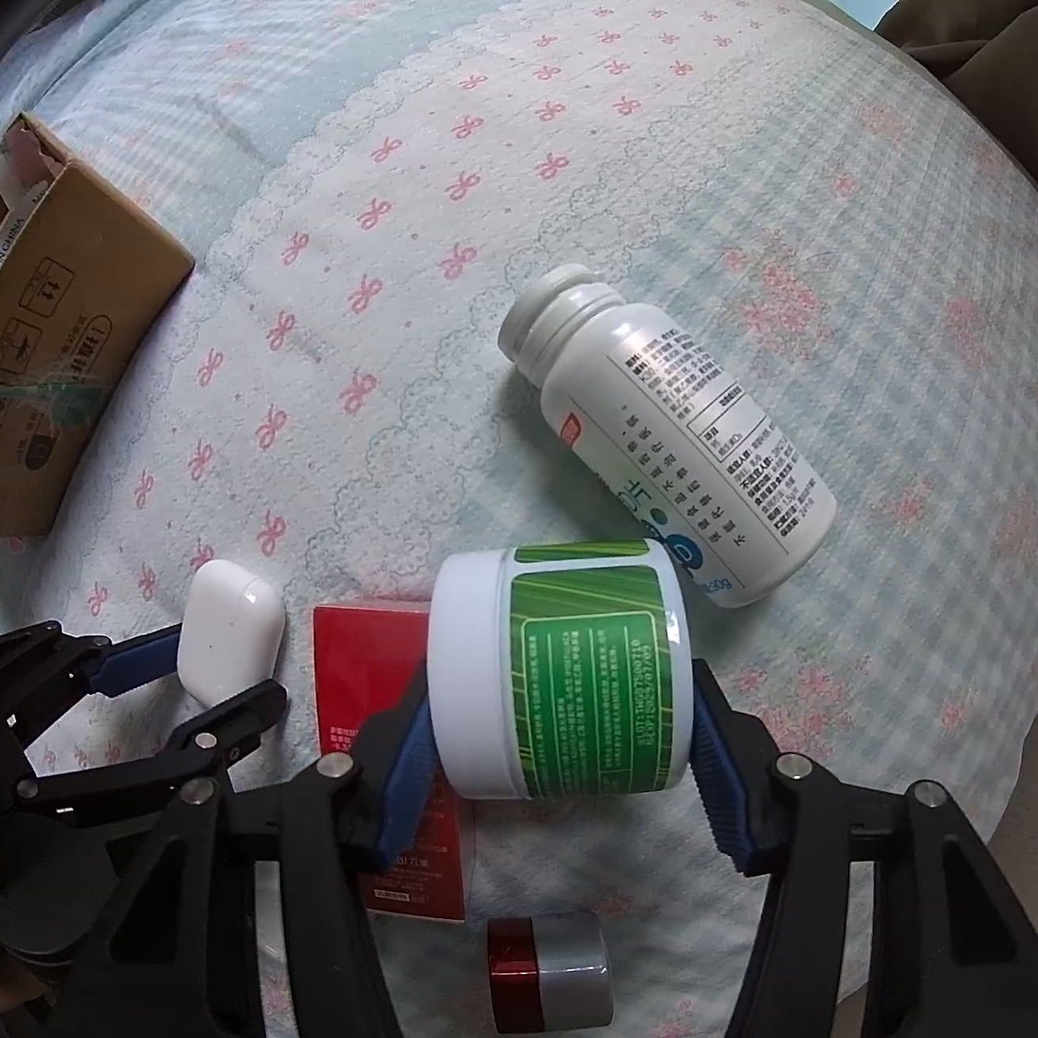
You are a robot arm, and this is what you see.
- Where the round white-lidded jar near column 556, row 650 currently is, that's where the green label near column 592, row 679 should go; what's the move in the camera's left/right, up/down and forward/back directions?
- Left by 0.7cm, up by 0.6cm, forward by 0.2cm
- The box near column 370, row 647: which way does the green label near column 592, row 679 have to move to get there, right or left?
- Left
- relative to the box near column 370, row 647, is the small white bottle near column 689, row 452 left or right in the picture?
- Right
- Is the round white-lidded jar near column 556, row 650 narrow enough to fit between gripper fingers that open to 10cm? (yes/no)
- Yes
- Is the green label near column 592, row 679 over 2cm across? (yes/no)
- Yes
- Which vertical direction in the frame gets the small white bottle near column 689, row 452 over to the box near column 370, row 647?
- Down
